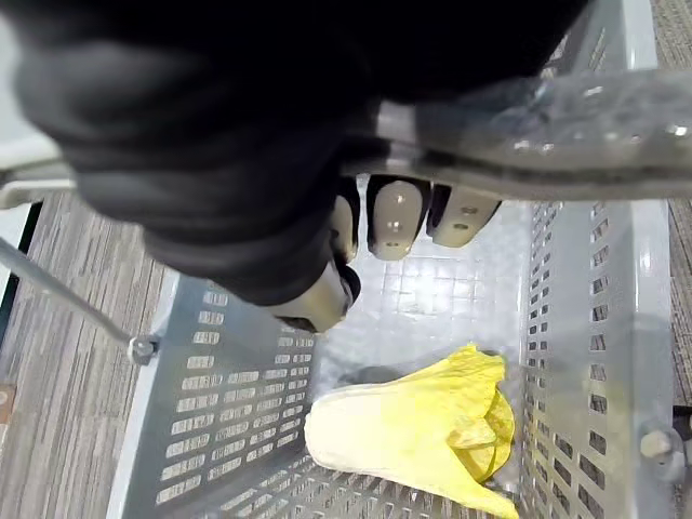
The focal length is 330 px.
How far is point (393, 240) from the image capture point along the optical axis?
0.362 feet

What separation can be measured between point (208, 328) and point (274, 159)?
21.2 centimetres

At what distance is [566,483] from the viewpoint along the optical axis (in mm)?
187

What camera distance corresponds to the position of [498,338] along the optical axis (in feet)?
1.079

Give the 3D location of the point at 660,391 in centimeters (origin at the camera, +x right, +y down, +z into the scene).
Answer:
(11.9, 4.4, 11.9)

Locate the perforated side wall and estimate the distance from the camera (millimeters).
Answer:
(217, 401), 253 millimeters

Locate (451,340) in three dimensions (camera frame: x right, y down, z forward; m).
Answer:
(0.119, 0.071, 0.341)

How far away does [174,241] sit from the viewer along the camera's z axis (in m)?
0.062

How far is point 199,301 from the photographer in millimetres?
225

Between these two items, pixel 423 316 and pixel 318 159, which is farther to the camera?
pixel 423 316

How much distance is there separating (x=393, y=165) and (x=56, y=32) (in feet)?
0.174

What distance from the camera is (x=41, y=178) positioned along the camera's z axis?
0.280ft

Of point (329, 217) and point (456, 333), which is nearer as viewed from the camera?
point (329, 217)

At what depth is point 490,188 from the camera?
6.0 cm

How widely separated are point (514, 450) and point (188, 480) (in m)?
0.275

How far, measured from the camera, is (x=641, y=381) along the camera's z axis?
123mm

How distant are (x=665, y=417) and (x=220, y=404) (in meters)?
0.257

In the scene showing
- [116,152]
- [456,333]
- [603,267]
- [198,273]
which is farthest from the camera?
[456,333]

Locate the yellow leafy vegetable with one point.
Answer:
(422, 434)
